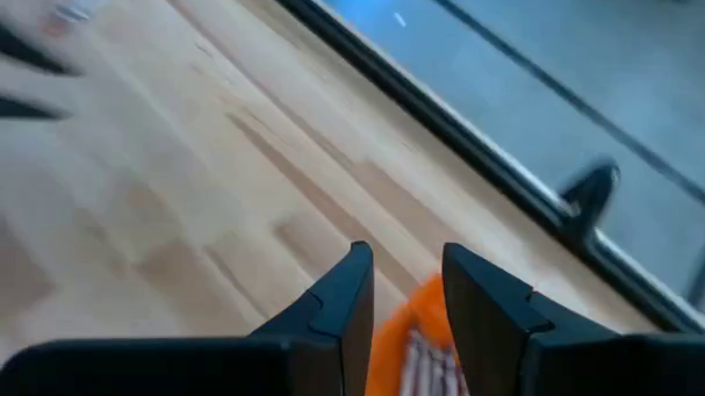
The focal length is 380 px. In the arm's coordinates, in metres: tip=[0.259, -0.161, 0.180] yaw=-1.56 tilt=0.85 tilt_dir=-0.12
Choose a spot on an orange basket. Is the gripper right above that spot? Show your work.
Orange basket: at (386, 343)
Where the gripper would land: (356, 337)
Error right in the picture ≈ 0.021 m
Error up in the picture ≈ -0.004 m
Picture right, in the arm's axes = (cos(yaw), sin(yaw)) = (cos(-1.56), sin(-1.56)) = (0.011, -1.000)
Picture up, in the arm's axes = (-sin(yaw), cos(yaw)) = (1.000, 0.011)
Move = error right × picture right + error up × picture up = 0.021 × (0.011, -1.000) + (-0.004) × (1.000, 0.011) = (-0.004, -0.021) m
Goal = tip + move = (0.259, -0.161) + (-0.004, -0.021) = (0.255, -0.182) m
Distance to move = √((-0.004)² + (-0.021)²) = 0.021 m
Lined up (within 0.02 m)? 0.021 ≥ 0.02, so no
